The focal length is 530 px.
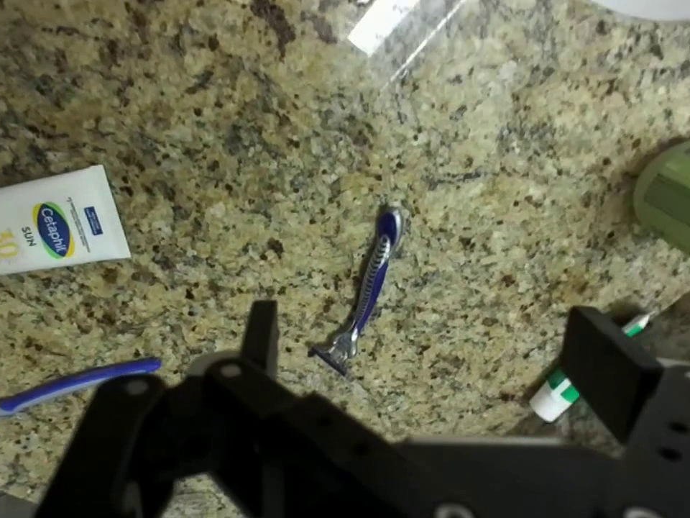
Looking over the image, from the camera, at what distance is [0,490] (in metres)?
0.405

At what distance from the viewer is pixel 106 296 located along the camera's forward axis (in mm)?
337

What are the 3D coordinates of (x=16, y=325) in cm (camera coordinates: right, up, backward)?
(-21.4, -4.3, -33.7)

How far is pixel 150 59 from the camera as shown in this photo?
0.274 m

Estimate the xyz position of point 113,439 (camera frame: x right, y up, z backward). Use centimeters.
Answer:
(-4.0, -3.1, -9.0)

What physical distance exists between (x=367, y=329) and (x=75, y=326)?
0.199 metres

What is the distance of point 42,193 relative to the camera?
0.291 metres

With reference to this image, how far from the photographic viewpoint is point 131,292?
1.109 feet

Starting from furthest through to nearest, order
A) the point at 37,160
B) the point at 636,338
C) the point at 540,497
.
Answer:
the point at 636,338
the point at 37,160
the point at 540,497

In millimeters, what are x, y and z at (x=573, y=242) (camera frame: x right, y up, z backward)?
(158, 12, -372)

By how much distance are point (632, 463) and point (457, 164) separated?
0.265 metres

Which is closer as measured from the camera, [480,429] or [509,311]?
[509,311]

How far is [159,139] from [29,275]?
123 millimetres

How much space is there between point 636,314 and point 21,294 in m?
0.435

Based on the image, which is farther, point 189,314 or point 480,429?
point 480,429

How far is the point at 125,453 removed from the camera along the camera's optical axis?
0.086m

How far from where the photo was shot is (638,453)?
86 millimetres

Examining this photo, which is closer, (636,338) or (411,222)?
(411,222)

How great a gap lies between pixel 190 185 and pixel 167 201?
18mm

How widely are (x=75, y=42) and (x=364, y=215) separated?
0.608ft

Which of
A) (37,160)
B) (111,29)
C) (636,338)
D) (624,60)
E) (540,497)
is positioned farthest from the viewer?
(636,338)

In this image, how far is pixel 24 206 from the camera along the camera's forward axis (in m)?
0.290

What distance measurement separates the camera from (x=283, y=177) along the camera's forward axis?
316mm
